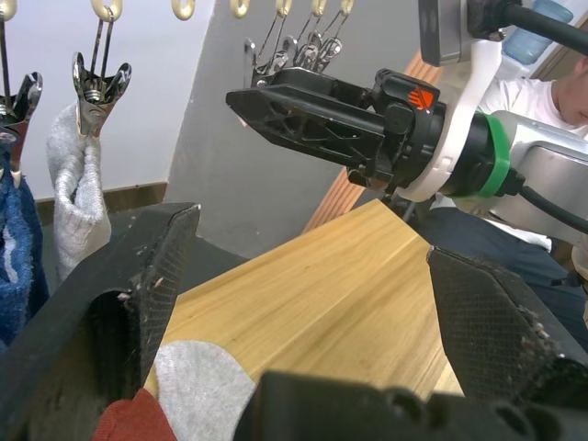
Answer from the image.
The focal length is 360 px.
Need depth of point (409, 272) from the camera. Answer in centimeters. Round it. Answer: 54 cm
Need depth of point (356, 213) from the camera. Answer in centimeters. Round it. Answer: 64 cm
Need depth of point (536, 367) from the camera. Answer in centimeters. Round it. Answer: 6 cm
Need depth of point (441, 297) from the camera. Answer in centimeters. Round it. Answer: 10 cm
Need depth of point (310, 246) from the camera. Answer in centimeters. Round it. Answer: 54 cm
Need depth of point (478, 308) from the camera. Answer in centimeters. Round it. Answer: 8 cm
